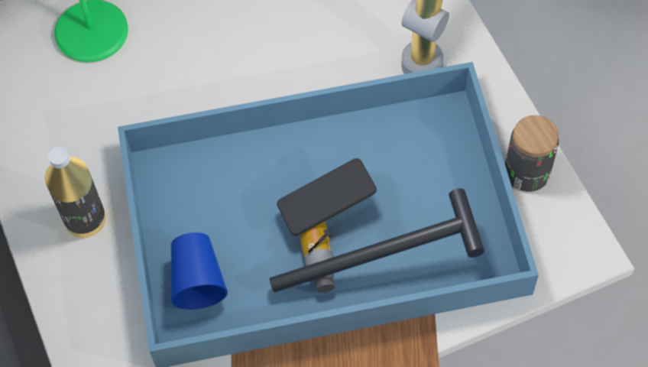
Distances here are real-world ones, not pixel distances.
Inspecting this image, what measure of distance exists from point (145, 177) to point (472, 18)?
64.4cm

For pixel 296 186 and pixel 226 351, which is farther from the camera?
pixel 296 186

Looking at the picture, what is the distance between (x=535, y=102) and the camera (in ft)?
10.66

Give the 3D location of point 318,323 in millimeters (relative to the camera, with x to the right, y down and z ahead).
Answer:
(-9, 213, 1921)

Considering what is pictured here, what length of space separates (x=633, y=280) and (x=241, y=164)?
127.5cm

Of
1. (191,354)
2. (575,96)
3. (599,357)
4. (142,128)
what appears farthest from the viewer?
(575,96)

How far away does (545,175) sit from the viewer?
6.687 feet

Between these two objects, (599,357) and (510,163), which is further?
(599,357)

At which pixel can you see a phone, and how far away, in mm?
(326, 196), 2013 mm

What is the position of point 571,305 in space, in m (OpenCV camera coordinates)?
(0.583, 0.287, 2.980)

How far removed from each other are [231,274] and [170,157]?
0.802 feet

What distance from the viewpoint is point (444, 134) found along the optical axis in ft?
7.00

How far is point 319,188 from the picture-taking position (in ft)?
6.64

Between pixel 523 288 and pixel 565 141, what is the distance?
50.96 inches

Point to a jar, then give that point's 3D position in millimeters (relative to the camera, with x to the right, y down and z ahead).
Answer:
[532,153], at (325, -47, 1970)

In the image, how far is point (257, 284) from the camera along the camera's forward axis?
2.01 metres

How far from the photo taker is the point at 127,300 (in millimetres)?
2007

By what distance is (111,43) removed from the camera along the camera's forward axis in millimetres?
2223

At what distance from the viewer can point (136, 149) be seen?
6.981ft
